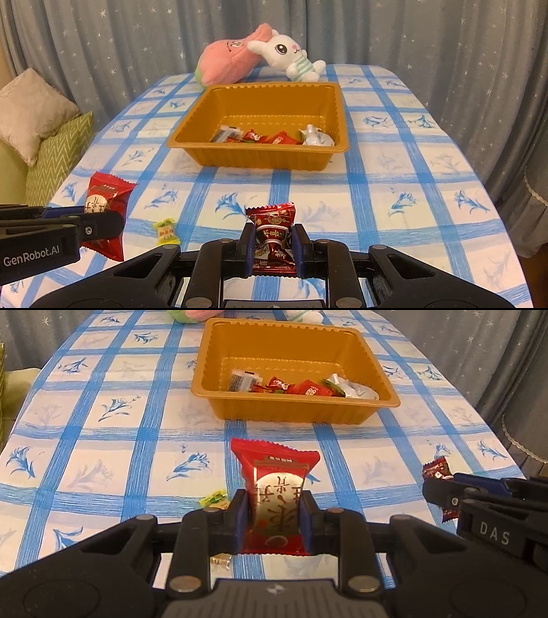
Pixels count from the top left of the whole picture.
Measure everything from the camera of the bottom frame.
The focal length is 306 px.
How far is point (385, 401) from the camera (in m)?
0.383
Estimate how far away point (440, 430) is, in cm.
44.9
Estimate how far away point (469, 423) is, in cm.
47.4
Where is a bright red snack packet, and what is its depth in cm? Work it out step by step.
Position in the image: (275, 487)
Opposite edges: (265, 554), (276, 443)
Apparent size = sqrt((276 - 265)**2 + (554 - 443)**2) = 112 px
Real size ~ 5.8 cm
Distance = focal length * real size / apparent size = 306 * 5.8 / 112 = 15.8 cm
